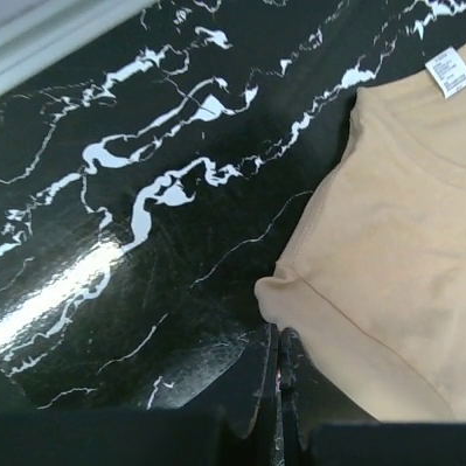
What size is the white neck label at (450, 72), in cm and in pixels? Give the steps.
Physical size ≈ 3.1 cm
Edge pixels: (438, 55), (461, 89)
Apparent size = sqrt((461 - 438)^2 + (89 - 55)^2) = 41 px
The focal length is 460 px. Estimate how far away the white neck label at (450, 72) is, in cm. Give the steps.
Distance from the camera = focal length * physical size / apparent size = 460 * 3.1 / 41 = 34.8 cm
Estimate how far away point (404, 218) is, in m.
0.331
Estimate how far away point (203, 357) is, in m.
0.290
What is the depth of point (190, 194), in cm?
29.0
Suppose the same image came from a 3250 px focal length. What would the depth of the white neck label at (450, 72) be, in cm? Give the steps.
Distance from the camera = focal length * physical size / apparent size = 3250 * 3.1 / 41 = 245.7 cm
